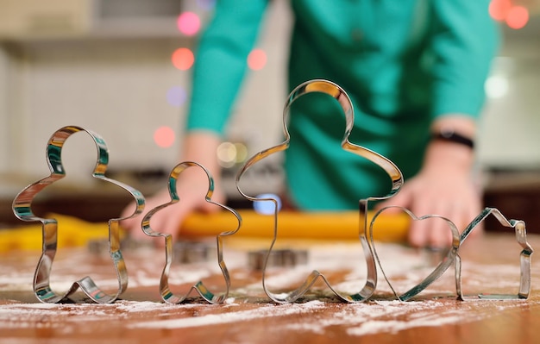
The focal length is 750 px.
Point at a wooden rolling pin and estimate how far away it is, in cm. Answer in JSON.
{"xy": [298, 224], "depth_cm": 101.8}
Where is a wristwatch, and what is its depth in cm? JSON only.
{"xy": [453, 137], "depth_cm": 106.6}
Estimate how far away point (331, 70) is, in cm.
144.5
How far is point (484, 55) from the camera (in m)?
1.22
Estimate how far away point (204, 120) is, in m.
1.27
